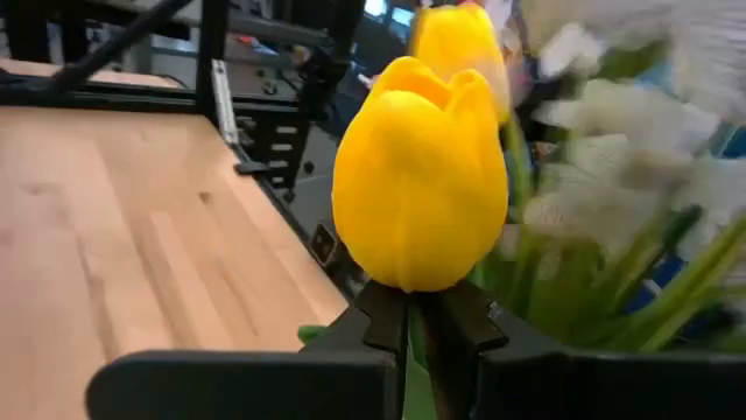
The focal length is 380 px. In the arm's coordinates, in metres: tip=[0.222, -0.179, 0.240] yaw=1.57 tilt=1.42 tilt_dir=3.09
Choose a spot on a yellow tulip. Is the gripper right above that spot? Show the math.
Yellow tulip: pixel (421, 191)
Spot straight below the gripper: below the picture
Error right in the picture ≈ -0.012 m
Error up in the picture ≈ -0.014 m (measured parallel to the ground, though from here the point appears above the landing spot)
Picture right, in the arm's axes = (cos(yaw), sin(yaw)) = (cos(1.57), sin(1.57)) = (0.001, 1.000)
Picture up, in the arm's axes = (-sin(yaw), cos(yaw)) = (-1.000, 0.001)
Move = error right × picture right + error up × picture up = -0.012 × (0.001, 1.000) + (-0.014) × (-1.000, 0.001) = (0.014, -0.012) m
Goal = tip + move = (0.222, -0.179) + (0.014, -0.012) = (0.236, -0.191) m
Length of the move = √(0.014² + (-0.012)²) = 0.018 m
Lined up (within 0.02 m)? 0.018 < 0.02, so yes
